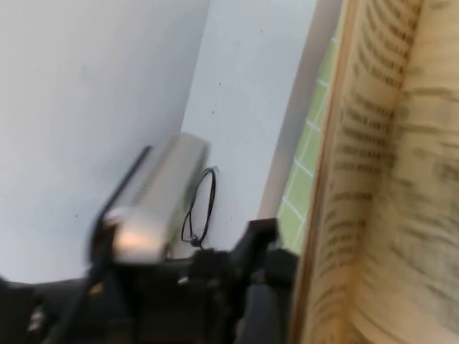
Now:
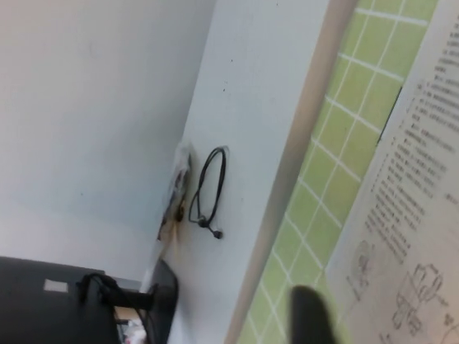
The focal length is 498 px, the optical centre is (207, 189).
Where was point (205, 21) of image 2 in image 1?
[194, 46]
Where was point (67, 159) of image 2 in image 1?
[61, 182]
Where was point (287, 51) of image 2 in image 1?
[270, 76]
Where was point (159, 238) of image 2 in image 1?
hidden
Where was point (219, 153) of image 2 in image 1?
[209, 174]
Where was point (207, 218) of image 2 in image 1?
[198, 237]
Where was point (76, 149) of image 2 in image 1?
[70, 172]
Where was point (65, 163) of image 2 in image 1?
[60, 186]
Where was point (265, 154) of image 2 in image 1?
[252, 174]
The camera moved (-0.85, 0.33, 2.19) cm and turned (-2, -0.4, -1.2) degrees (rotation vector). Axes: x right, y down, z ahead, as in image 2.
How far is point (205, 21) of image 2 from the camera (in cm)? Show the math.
Same point in image 1: (194, 46)
Lens distortion: small
With the camera's turn undone = (194, 46) rotated by (2, 0.4, 1.2) degrees = (201, 27)
Shift in y = 27 - 21 = 6 px, too small to triangulate
Depth by eye ≈ 95.6 cm
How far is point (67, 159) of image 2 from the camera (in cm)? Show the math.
Same point in image 1: (61, 182)
Lens distortion: small
With the camera's turn undone = (61, 182) rotated by (2, 0.4, 1.2) degrees = (65, 162)
Shift in y = 162 - 159 = 3 px, too small to triangulate
Depth by eye ≈ 102.6 cm
